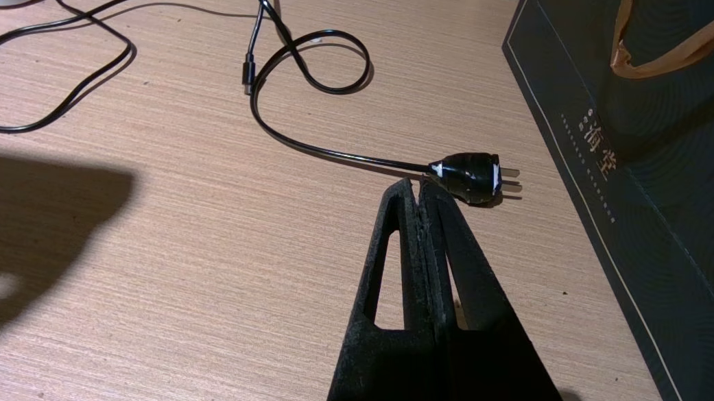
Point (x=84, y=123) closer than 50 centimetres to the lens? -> yes
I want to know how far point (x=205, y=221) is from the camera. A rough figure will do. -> 26 centimetres
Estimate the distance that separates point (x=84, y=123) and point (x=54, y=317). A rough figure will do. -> 14 centimetres
